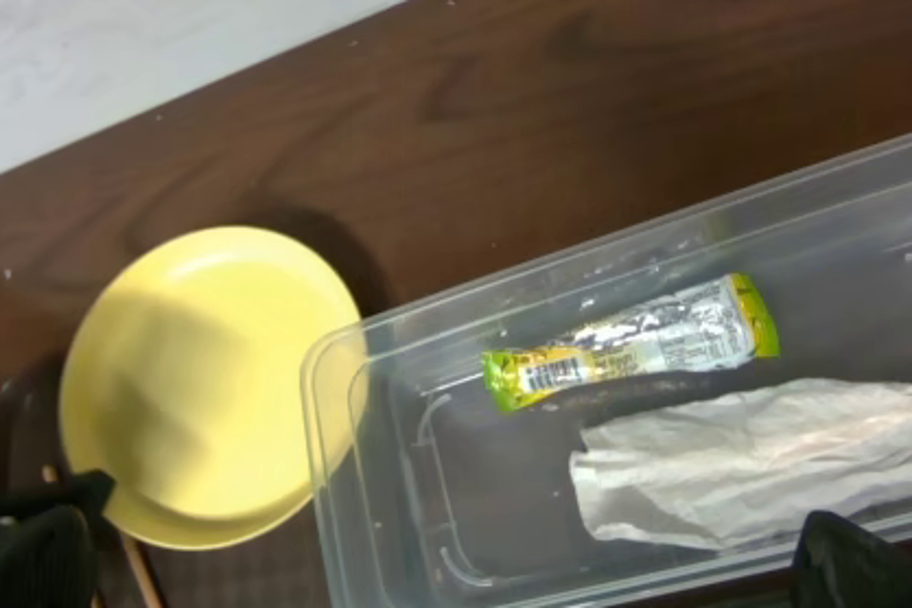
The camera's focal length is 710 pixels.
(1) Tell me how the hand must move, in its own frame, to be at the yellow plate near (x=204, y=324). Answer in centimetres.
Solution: You'd move 15.1 centimetres left, 12.8 centimetres down and 34.4 centimetres forward.
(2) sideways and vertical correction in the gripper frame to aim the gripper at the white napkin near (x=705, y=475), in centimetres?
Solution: To center the white napkin near (x=705, y=475) on the tool axis, the gripper moves 12.1 centimetres right and 12.9 centimetres down.
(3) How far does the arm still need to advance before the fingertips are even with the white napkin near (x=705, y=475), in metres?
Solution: Around 0.189 metres to go.
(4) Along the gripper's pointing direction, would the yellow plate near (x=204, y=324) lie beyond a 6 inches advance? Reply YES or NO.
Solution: YES
